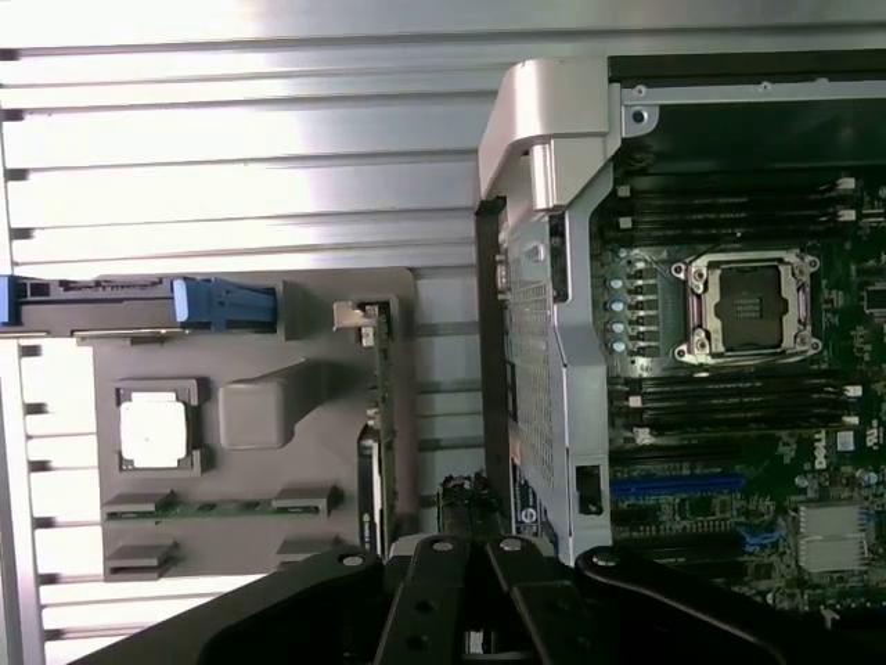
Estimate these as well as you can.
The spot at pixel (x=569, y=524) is 0.165m above the table.
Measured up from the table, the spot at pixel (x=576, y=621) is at 0.300m.
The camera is 0.377m above the table.
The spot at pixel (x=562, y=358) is 0.164m above the table.
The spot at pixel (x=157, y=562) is 0.032m above the table.
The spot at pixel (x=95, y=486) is 0.000m above the table.
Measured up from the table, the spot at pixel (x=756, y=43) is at 0.000m.
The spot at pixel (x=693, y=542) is 0.016m above the table.
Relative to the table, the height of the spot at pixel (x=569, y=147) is 0.165m.
